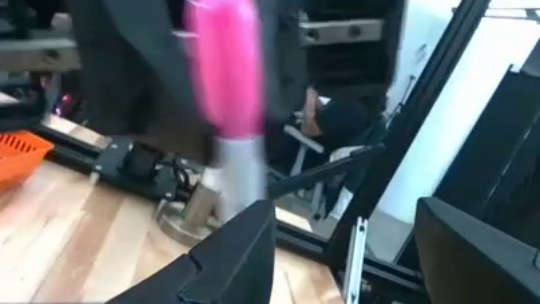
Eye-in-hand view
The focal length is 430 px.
horizontal and vertical end effector correction for the marker at (225, 48): 3 centimetres left and 4 centimetres up
